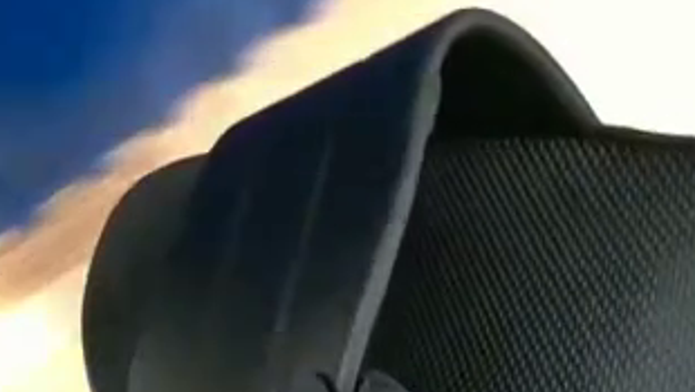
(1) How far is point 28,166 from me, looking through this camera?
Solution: 217 millimetres or so.
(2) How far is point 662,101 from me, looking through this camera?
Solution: 274 millimetres or so.
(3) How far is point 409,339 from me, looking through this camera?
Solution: 150 millimetres or so.
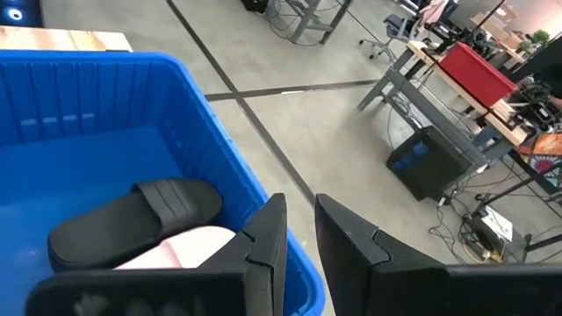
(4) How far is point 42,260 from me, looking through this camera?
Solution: 441 millimetres or so.
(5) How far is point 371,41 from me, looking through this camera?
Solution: 4302 millimetres or so.
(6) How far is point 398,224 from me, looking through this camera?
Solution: 2207 millimetres or so.
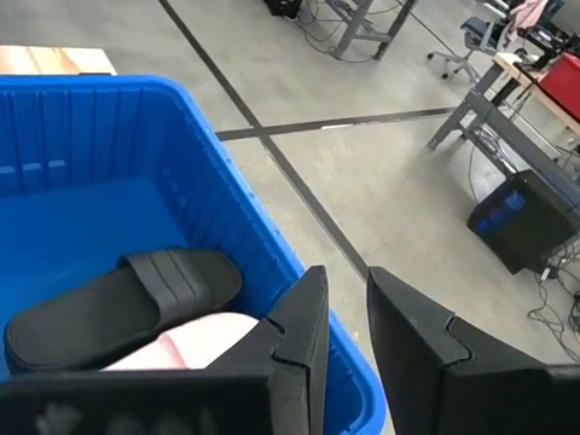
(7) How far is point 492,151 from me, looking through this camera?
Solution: 2679 millimetres or so.
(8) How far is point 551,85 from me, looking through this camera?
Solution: 2131 millimetres or so.
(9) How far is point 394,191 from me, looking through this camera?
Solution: 2451 millimetres or so.
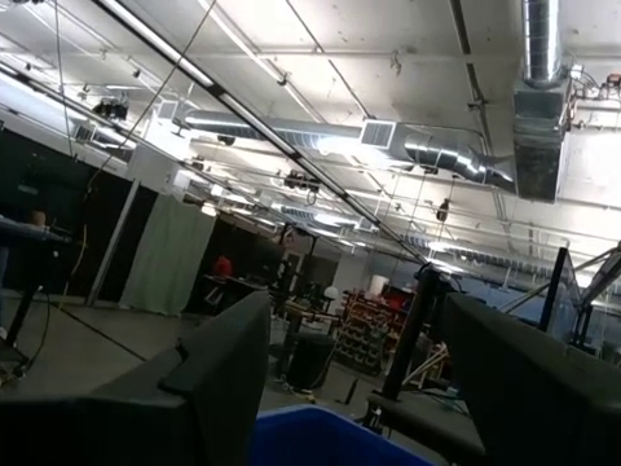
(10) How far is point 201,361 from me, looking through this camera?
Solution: 68 millimetres or so.
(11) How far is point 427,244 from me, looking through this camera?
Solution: 5684 millimetres or so.
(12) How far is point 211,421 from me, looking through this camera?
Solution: 66 millimetres or so.
